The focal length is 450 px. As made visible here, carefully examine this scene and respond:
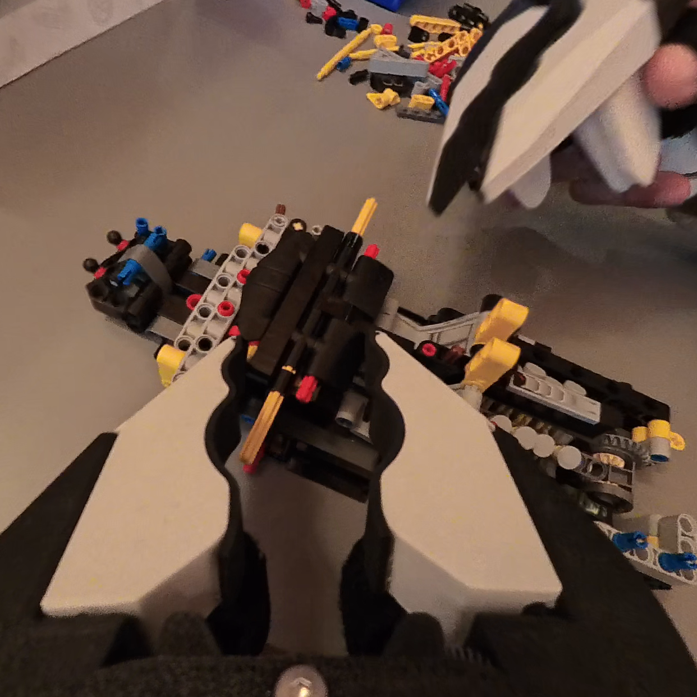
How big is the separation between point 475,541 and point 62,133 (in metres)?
0.265

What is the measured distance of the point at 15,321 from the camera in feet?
0.543

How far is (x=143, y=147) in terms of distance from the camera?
235 millimetres

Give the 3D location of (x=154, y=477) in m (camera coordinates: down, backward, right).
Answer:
(0.024, -0.078, -0.036)

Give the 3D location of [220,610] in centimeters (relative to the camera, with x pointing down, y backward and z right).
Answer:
(8.3, -13.3, -4.1)

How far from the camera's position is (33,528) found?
0.218 ft

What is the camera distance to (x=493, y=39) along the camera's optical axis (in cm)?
20.5

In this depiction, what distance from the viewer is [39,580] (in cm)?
5.9

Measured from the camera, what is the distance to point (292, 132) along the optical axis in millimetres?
275

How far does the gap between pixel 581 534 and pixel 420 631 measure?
0.108 feet

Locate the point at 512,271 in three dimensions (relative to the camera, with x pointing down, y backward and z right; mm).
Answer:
(-39, -259, 87)

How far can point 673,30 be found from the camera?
0.164 metres

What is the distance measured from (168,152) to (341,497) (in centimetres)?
19.7

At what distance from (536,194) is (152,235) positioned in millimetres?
162

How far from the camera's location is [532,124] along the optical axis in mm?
145

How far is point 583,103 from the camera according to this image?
146 mm
